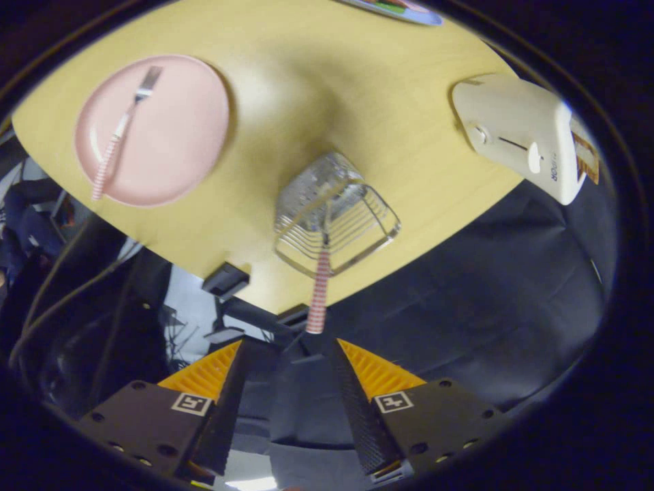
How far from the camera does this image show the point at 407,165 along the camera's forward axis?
0.251 meters

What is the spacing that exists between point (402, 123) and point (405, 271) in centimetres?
69.2

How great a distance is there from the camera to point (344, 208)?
27.4cm

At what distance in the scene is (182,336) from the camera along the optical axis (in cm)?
201.6

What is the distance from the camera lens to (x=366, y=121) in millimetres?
208

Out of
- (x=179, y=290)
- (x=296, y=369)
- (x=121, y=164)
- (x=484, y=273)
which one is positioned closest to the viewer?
(x=121, y=164)

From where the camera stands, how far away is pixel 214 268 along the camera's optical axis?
0.326 m

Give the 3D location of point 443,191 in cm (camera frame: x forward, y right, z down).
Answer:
(28.0, 16.9, -8.9)

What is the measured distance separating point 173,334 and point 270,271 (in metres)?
2.573

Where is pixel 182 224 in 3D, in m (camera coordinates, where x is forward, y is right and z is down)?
(0.256, -0.194, -0.035)

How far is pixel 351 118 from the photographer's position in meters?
0.205

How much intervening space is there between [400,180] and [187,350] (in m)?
3.050

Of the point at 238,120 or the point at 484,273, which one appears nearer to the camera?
the point at 238,120

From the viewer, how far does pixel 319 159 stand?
231 mm

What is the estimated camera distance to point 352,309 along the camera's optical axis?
919 mm

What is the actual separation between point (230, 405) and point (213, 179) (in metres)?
0.252

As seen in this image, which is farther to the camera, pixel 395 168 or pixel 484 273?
pixel 484 273
